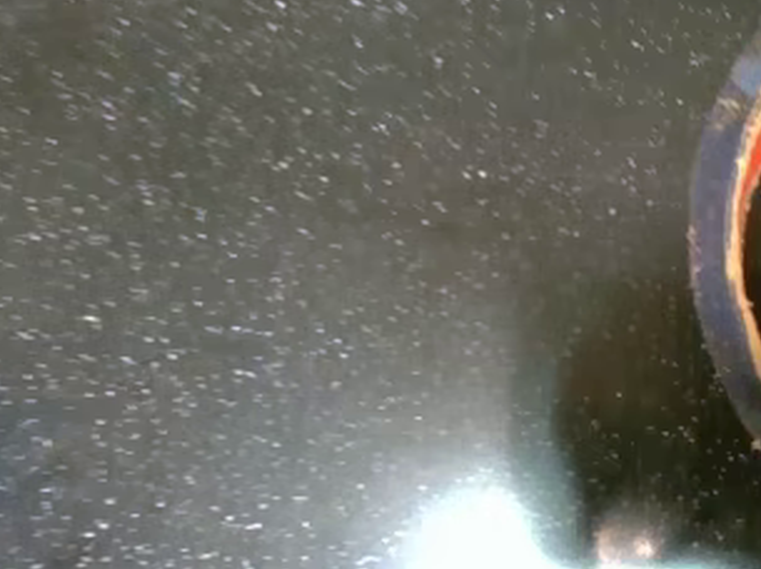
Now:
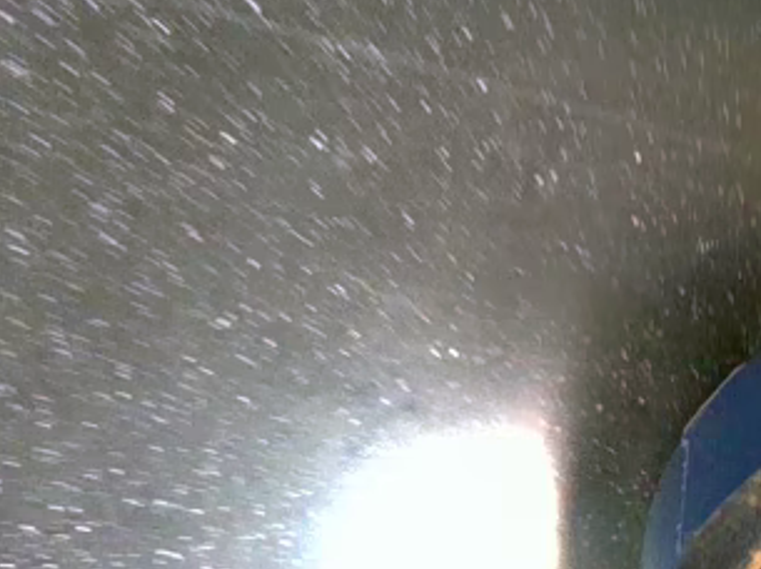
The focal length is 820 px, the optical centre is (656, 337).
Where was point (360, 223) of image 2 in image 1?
[396, 68]
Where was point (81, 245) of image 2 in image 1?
[160, 109]
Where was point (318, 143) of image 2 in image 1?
[357, 2]
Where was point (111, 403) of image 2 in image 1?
[191, 244]
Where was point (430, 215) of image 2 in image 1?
[456, 55]
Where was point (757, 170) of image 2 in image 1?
out of view
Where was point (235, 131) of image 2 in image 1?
out of view
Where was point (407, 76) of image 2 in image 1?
out of view
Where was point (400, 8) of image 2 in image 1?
out of view
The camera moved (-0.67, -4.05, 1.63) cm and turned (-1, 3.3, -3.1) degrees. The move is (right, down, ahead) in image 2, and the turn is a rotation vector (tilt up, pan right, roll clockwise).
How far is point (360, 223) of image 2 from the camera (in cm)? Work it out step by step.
In image 1: (396, 68)
Lens distortion: small
With the camera's turn undone = (396, 68) rotated by (1, -3.3, 3.1) degrees = (357, 31)
Shift in y = 31 − 223 = -192 px
Pixels from centre = 31 − 337 = -306 px
Depth = (focal length × move down − pixels from centre × move ahead) ÷ shift = (820 × (-4.05) − (-306) × 1.63) ÷ (-192) = (-3321 − (-498.78)) ÷ (-192) = -2822.22 ÷ (-192) = 14.7 cm
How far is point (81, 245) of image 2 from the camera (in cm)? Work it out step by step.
In image 1: (160, 109)
Lens distortion: small
With the camera's turn undone = (160, 109) rotated by (1, -3.3, 3.1) degrees = (104, 56)
Shift in y = 56 − 245 = -189 px
Pixels from centre = 56 − 337 = -281 px
Depth = (focal length × move down − pixels from centre × move ahead) ÷ shift = (820 × (-4.05) − (-281) × 1.63) ÷ (-189) = (-3321 − (-458.03)) ÷ (-189) = -2862.97 ÷ (-189) = 15.1 cm
